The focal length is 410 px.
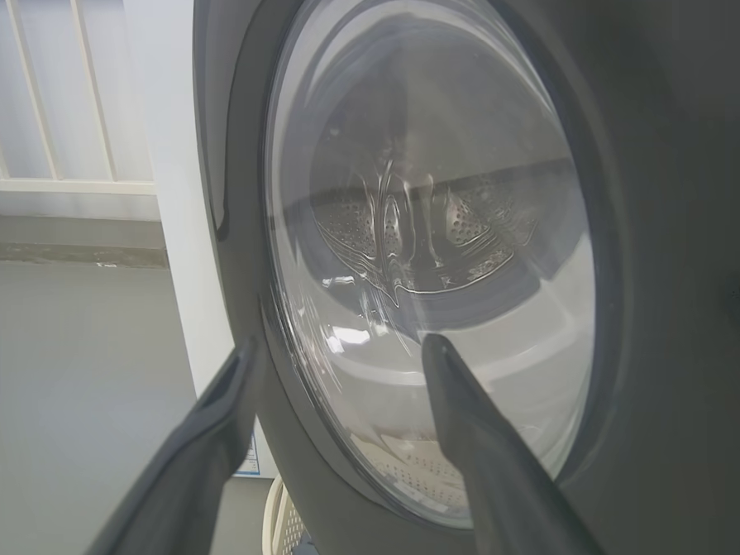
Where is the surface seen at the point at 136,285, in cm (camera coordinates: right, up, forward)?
(-62.8, -2.3, 106.7)

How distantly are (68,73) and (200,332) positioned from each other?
935 mm

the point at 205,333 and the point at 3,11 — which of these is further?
the point at 3,11

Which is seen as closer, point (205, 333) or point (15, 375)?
point (205, 333)

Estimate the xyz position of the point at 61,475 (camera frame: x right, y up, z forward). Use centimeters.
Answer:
(-46.2, -29.7, 57.9)

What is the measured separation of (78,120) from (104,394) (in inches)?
28.91

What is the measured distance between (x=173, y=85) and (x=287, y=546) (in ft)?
1.59

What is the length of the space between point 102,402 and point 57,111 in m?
0.79

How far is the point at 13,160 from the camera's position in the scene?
1.06m

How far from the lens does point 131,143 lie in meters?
1.03

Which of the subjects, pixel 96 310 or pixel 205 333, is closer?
pixel 205 333

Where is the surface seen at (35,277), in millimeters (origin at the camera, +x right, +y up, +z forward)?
(-935, -1, 1083)

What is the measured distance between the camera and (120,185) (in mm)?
1071

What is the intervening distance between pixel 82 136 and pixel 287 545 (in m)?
1.11

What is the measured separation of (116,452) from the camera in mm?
622

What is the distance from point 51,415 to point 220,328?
18.66 inches

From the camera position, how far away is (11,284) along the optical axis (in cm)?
103.4

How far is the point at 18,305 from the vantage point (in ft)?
3.10

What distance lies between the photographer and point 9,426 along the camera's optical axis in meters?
0.65

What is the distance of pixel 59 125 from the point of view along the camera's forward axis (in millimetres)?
1013

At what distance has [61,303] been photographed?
97.0cm
